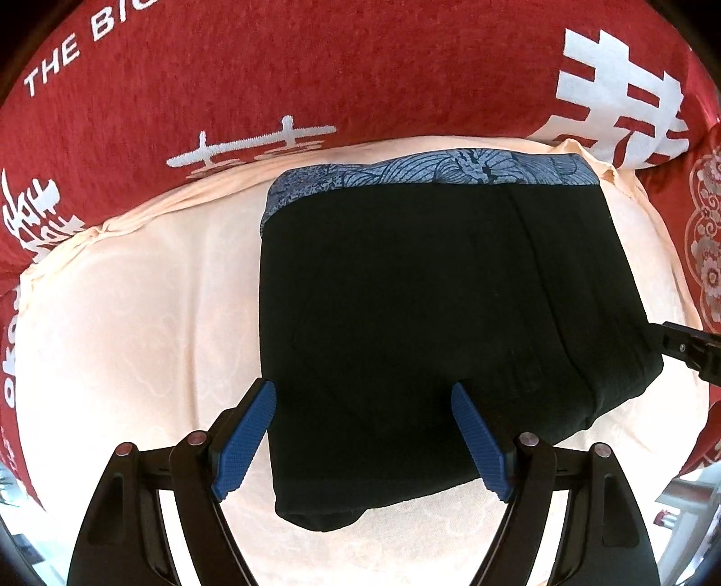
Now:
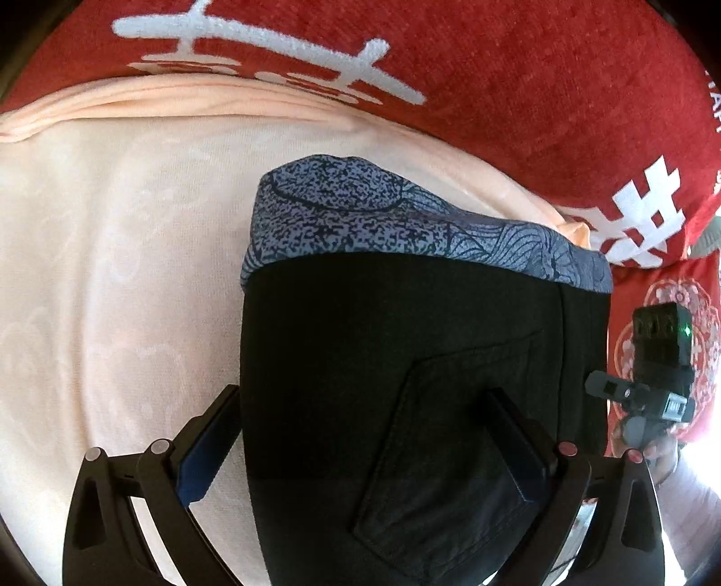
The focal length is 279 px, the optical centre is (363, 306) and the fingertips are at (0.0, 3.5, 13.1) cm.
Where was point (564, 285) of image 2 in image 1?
[510, 184]
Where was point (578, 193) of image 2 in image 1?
[520, 113]
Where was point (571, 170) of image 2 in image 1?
[491, 100]
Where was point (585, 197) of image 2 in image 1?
[531, 113]
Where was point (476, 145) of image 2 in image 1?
[402, 130]
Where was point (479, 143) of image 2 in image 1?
[401, 127]
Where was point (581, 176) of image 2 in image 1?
[506, 99]
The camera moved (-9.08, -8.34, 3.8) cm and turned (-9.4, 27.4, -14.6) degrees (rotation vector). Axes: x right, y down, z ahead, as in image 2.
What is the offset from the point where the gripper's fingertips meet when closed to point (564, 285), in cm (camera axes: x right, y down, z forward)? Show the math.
Match in image 1: (510, 184)
Lens distortion: too large to triangulate
Depth ≈ 14.7 cm
Right of the camera ≈ 13.2 cm
Down from the camera ≈ -1.4 cm
Offset = (right, down, depth) - fingertips = (13.2, -1.4, 14.7) - (0.0, 3.5, 13.1) = (13.2, -4.9, 1.6) cm
Would closing now pinch that exact spot? no
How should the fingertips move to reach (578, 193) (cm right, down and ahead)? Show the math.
Match in image 1: (520, 113)
Lens distortion: large, but it has little effect on this depth
With the camera's turn undone = (520, 113) rotated by (9.4, -27.4, 14.6) degrees = (426, 109)
Parallax in x = 426 - 578 = -152 px
Pixels from centre = 426 - 363 = 63 px
Depth = (focal length × move right - pixels from centre × move ahead) / parallax = (279 × (-9.08) - 63 × 3.8) / (-152) = (-2533.32 - 239.4) / (-152) = -2772.72 / (-152) = 18.2 cm
Right of the camera ≈ 19.7 cm
Down from the camera ≈ -10.3 cm
Offset = (right, down, depth) - fingertips = (19.7, -10.3, 18.2) - (0.0, 3.5, 13.1) = (19.7, -13.8, 5.1) cm
Would closing now pinch that exact spot? no
